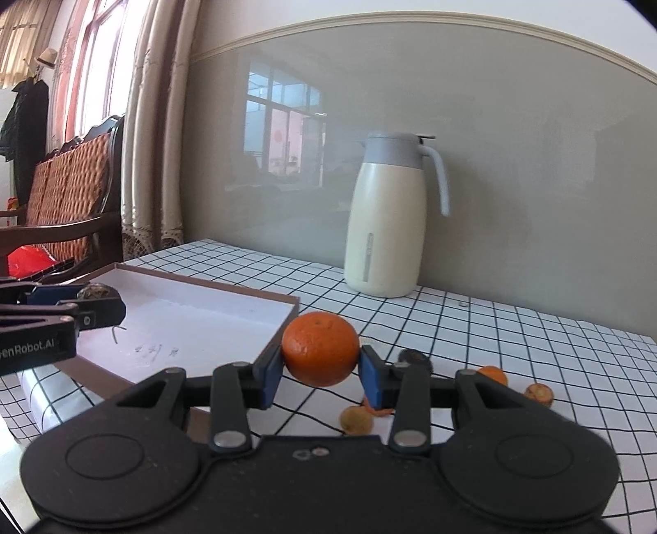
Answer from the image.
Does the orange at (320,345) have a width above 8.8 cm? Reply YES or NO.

NO

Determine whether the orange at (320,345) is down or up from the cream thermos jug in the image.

Down

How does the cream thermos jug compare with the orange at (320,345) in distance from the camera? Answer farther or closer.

Farther

